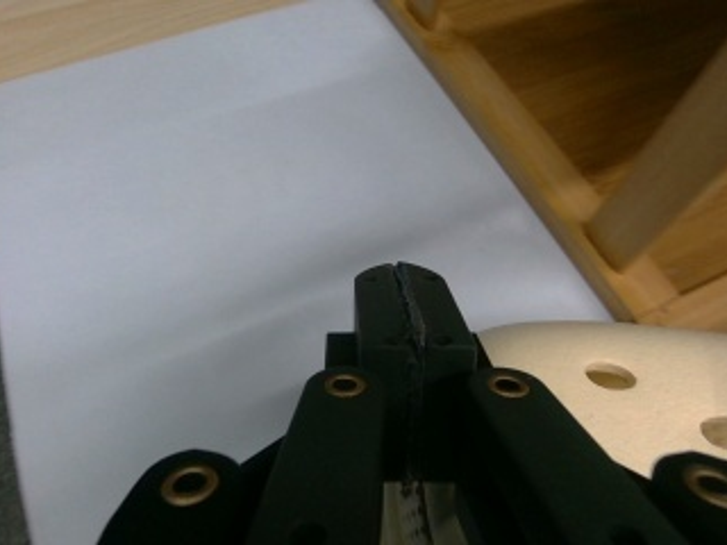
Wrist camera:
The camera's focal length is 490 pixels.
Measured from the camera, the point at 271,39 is 231 millimeters away.
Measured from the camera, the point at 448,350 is 78 millimeters away.
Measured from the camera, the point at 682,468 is 59 millimeters away.
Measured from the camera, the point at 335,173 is 197 millimeters away.
